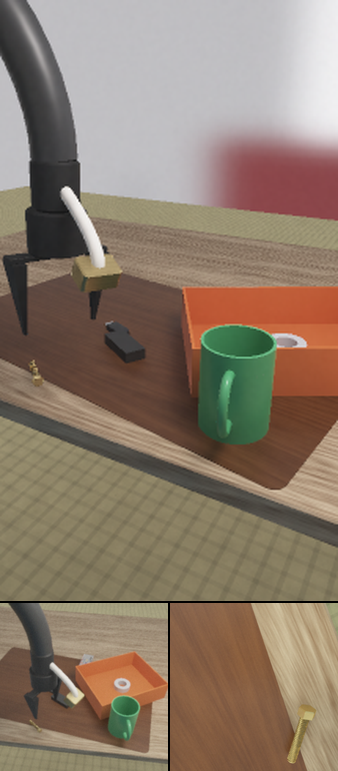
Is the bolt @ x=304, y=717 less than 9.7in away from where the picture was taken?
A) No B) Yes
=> B)
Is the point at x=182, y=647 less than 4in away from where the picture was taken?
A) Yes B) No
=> B)
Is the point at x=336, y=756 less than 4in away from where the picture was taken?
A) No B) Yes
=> A)
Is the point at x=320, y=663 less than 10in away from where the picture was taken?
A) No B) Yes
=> B)
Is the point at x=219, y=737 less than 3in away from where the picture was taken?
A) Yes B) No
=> B)
